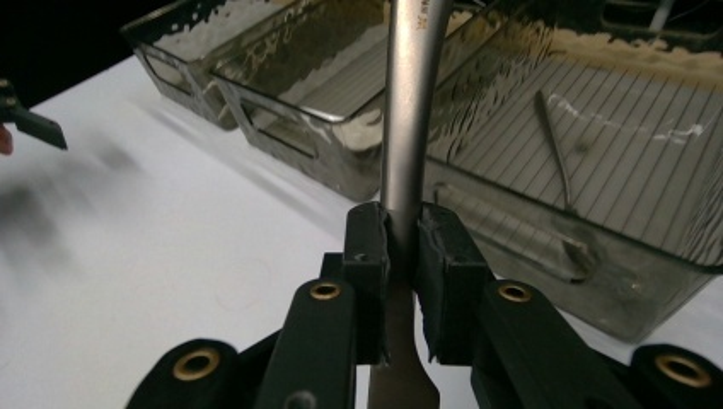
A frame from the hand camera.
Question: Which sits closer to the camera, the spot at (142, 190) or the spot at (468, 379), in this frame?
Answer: The spot at (468, 379)

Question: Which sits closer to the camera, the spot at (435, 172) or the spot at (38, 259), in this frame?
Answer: The spot at (435, 172)

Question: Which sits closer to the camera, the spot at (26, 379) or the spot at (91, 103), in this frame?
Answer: The spot at (26, 379)

